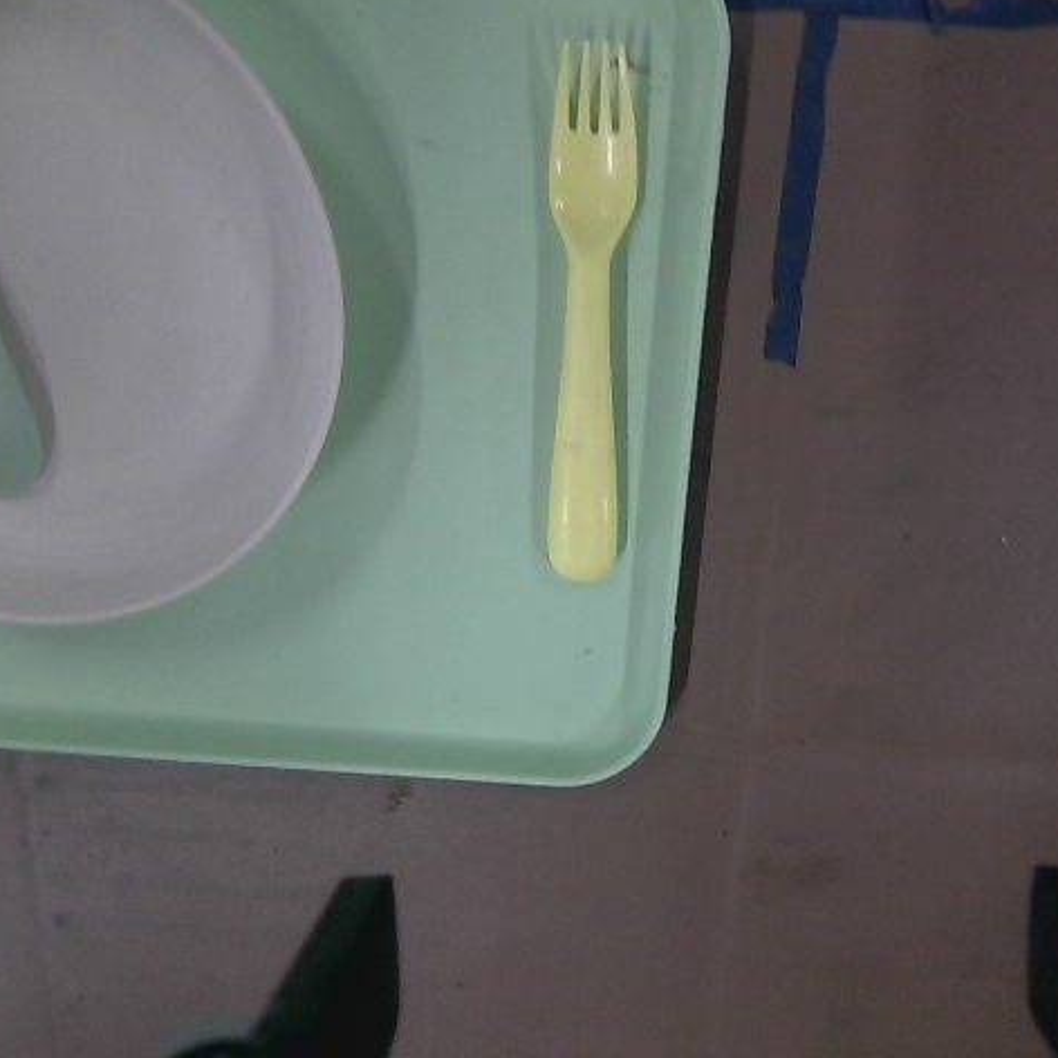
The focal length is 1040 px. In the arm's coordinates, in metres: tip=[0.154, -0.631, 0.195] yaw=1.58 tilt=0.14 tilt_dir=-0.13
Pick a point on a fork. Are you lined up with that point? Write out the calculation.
Fork: at (592, 137)
Where the gripper would land: (679, 569)
Offset right in the picture ≈ -0.025 m
Offset up in the picture ≈ 0.132 m
Picture right, in the arm's axes = (cos(yaw), sin(yaw)) = (cos(1.58), sin(1.58)) = (-0.009, 1.000)
Picture up, in the arm's axes = (-sin(yaw), cos(yaw)) = (-1.000, -0.009)
Move = offset right × picture right + offset up × picture up = -0.025 × (-0.009, 1.000) + 0.132 × (-1.000, -0.009) = (-0.132, -0.026) m
New position = tip + move = (0.154, -0.631) + (-0.132, -0.026) = (0.022, -0.657) m
Distance to move = √((-0.132)² + (-0.026)²) = 0.135 m
Lined up (within 0.02 m)? 0.135 ≥ 0.02, so no
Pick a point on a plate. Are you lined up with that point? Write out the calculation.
Plate: at (160, 234)
Where the gripper would land: (679, 569)
Offset right in the picture ≈ -0.152 m
Offset up in the picture ≈ 0.107 m
Picture right, in the arm's axes = (cos(yaw), sin(yaw)) = (cos(1.58), sin(1.58)) = (-0.009, 1.000)
Picture up, in the arm's axes = (-sin(yaw), cos(yaw)) = (-1.000, -0.009)
Move = offset right × picture right + offset up × picture up = -0.152 × (-0.009, 1.000) + 0.107 × (-1.000, -0.009) = (-0.106, -0.153) m
New position = tip + move = (0.154, -0.631) + (-0.106, -0.153) = (0.048, -0.784) m
Distance to move = √((-0.106)² + (-0.153)²) = 0.186 m
Lined up (within 0.02 m)? 0.186 ≥ 0.02, so no
